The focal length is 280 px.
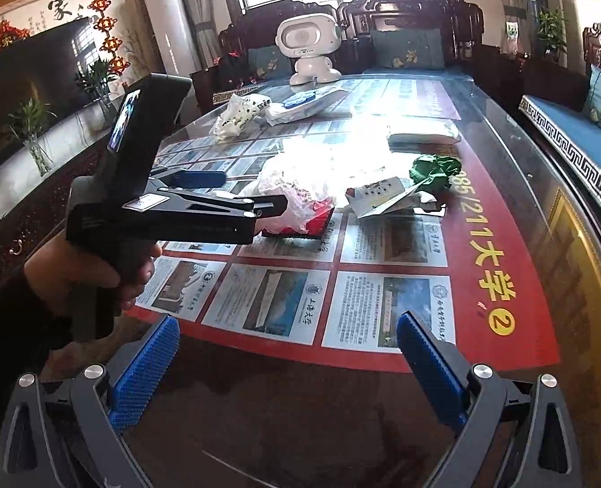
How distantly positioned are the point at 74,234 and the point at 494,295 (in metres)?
0.293

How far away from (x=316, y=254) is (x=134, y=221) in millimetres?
161

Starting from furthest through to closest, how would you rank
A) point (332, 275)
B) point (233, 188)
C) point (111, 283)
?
point (233, 188) → point (332, 275) → point (111, 283)

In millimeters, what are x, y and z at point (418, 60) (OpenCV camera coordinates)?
(821, -1234, 1429)

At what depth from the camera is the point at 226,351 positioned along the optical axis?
19.0 cm

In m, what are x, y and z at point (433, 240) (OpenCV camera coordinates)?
(0.125, -0.003, 0.235)

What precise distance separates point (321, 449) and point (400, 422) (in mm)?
50

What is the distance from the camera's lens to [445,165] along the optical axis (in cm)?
27.7

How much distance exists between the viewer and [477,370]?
65 mm

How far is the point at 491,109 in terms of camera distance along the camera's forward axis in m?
0.502

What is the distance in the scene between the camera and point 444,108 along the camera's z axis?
52.3 cm

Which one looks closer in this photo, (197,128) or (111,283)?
(111,283)

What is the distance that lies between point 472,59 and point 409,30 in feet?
1.879

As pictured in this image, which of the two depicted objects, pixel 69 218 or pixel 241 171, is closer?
pixel 69 218

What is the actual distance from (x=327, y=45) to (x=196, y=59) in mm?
1838

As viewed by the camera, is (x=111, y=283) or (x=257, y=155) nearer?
(x=111, y=283)

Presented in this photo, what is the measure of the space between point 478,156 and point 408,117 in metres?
0.203

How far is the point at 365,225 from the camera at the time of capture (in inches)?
10.59

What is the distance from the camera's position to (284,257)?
0.255 meters

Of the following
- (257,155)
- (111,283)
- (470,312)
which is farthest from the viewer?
(257,155)

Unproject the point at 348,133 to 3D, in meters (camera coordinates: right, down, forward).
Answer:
(0.089, -0.199, 0.462)

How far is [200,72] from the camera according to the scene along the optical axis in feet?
5.400

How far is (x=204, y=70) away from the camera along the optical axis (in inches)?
64.10
